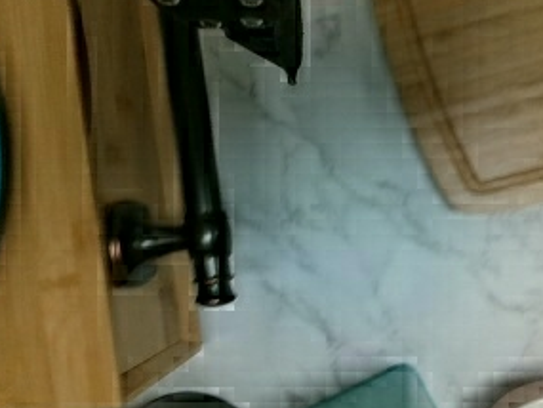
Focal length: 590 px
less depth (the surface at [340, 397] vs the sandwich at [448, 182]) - not in this picture
camera depth of the round black metal bar handle at [195, 147] - 351 mm
the surface at [69, 294] depth - 326 mm
